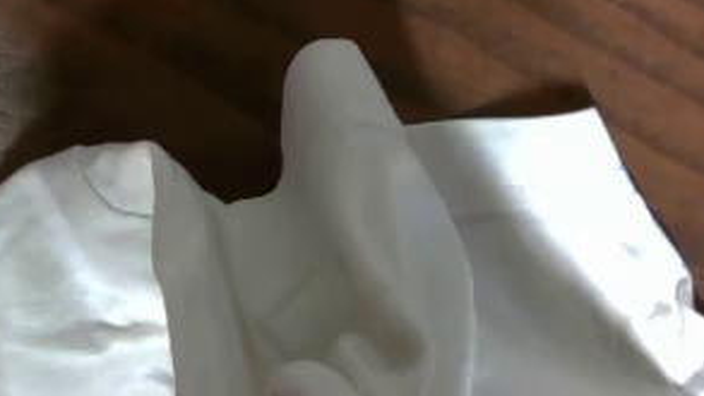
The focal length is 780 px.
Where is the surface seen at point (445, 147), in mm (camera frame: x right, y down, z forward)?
(20, -11, 169)

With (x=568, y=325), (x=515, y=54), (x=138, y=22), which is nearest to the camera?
(x=138, y=22)

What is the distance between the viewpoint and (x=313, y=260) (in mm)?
148

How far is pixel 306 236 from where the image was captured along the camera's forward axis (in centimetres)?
15.0

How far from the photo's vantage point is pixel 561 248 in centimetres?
18.4

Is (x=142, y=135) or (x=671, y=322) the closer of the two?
(x=142, y=135)

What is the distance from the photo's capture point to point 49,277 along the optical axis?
0.147 metres

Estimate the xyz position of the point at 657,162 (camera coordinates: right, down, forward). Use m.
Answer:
(0.075, -0.009, 0.189)

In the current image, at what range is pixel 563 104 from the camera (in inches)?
6.96

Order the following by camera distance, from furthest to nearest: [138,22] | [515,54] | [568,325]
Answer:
[568,325], [515,54], [138,22]

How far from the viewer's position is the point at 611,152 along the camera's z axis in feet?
0.593

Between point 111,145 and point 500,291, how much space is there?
9.3cm

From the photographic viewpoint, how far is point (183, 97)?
151mm

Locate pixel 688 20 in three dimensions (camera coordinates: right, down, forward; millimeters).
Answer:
(79, -42, 181)

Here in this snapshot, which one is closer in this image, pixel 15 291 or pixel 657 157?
pixel 15 291

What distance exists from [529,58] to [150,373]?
4.08 inches

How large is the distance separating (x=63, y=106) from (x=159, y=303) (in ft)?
0.136

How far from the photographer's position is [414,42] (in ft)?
0.532

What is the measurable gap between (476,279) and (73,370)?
88 mm

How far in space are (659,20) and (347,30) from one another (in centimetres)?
7.5

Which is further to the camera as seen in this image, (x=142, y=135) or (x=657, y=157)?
(x=657, y=157)

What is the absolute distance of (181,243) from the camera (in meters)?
0.151

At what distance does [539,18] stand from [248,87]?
0.065 meters
